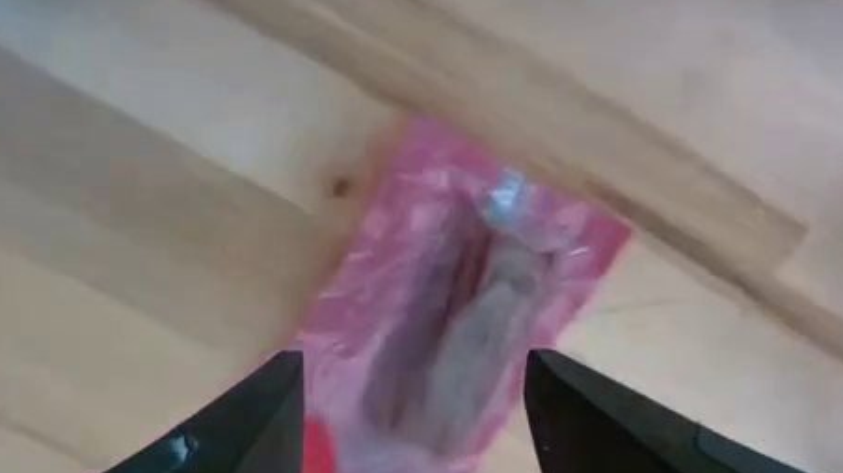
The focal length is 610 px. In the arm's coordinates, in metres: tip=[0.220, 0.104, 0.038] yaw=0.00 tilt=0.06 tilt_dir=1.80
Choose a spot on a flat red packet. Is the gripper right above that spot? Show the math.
Flat red packet: pixel (456, 347)
Going straight down, the gripper lands at: (418, 289)
Offset right in the picture: about 0.011 m
Offset up in the picture: about -0.017 m
Picture right, in the arm's axes = (cos(yaw), sin(yaw)) = (cos(0.00), sin(0.00)) = (1.000, 0.000)
Picture up, in the arm's axes = (-sin(yaw), cos(yaw)) = (0.000, 1.000)
Move = offset right * picture right + offset up * picture up = 0.011 * (1.000, 0.000) + (-0.017) * (0.000, 1.000) = (0.011, -0.017) m
New position = tip + move = (0.220, 0.104) + (0.011, -0.017) = (0.231, 0.087) m
Distance to move = sqrt(0.011^2 + (-0.017)^2) = 0.02025 m
Lined up (within 0.02 m)? 0.02025 >= 0.02, so no
